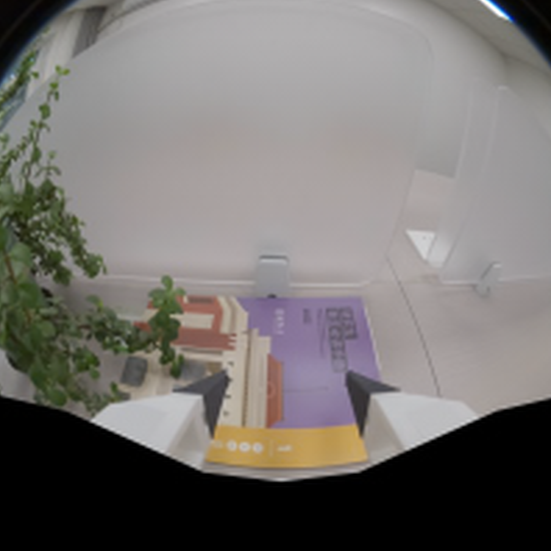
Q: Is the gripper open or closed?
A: The gripper is open, with a gap between its two fingers.
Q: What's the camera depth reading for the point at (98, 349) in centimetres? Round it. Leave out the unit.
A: 22
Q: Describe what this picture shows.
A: A gripper with white and dark fingers is held over a purple book or magazine with a building on its cover, with a leafy green plant on the left and a frosted divider panel behind.
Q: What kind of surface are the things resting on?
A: They are on a pale, light-coloured desk or tabletop.
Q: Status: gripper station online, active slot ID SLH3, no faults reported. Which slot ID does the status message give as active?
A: The active slot ID is SLH3.
